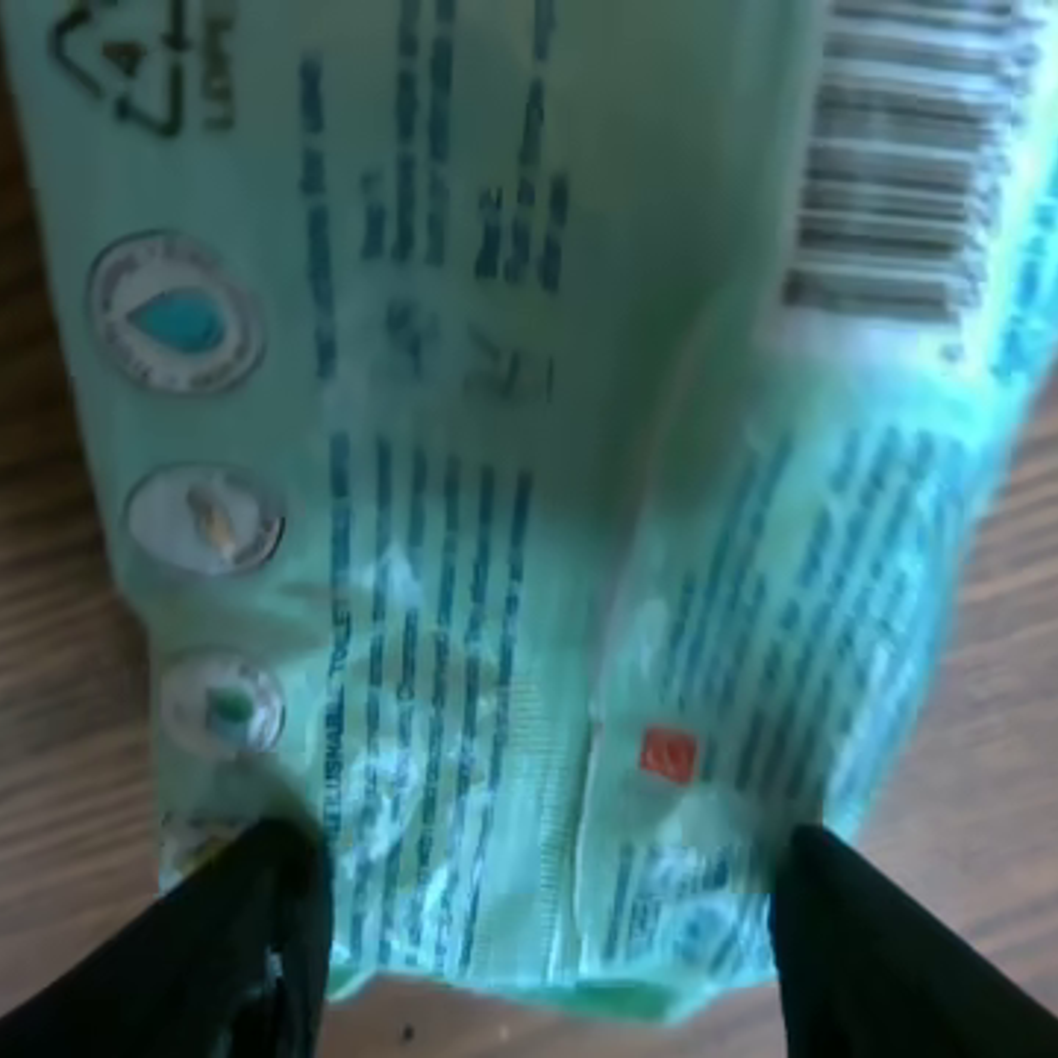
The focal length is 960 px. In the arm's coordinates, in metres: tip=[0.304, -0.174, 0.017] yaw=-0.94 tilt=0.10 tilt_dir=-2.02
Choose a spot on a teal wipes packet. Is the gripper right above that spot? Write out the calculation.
Teal wipes packet: at (571, 289)
Where the gripper would land: (535, 864)
Error right in the picture ≈ 0.003 m
Error up in the picture ≈ 0.057 m
Picture right, in the arm's axes = (cos(yaw), sin(yaw)) = (cos(-0.94), sin(-0.94)) = (0.590, -0.808)
Picture up, in the arm's axes = (-sin(yaw), cos(yaw)) = (0.808, 0.590)
Move = error right × picture right + error up × picture up = 0.003 × (0.590, -0.808) + 0.057 × (0.808, 0.590) = (0.048, 0.031) m
New position = tip + move = (0.304, -0.174) + (0.048, 0.031) = (0.352, -0.143) m
Distance to move = √(0.048² + 0.031²) = 0.057 m
Lined up (within 0.02 m)? 0.057 ≥ 0.02, so no
